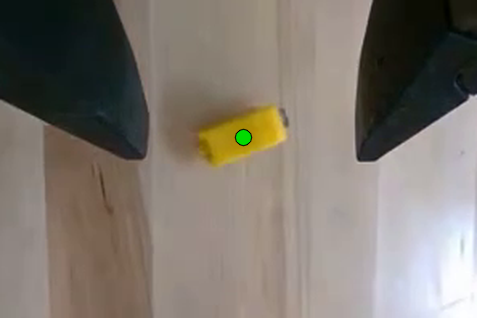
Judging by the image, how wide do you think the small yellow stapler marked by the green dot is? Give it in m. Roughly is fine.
0.02 m
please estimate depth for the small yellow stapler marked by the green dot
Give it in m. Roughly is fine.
0.24 m
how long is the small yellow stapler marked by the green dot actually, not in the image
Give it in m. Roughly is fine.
0.04 m
